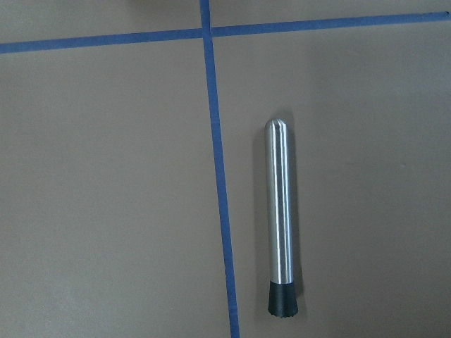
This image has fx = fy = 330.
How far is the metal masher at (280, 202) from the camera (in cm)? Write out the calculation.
Actual size: about 21.4 cm
Endpoints: (279, 119), (283, 317)
Size in the image = sqrt((283 - 279)^2 + (317 - 119)^2) = 198 px
Distance = focal length * actual size / size in the image = 330 * 21.4 / 198 = 35.7 cm
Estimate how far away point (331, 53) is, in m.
0.352
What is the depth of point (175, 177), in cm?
35.3
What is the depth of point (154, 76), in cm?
34.3
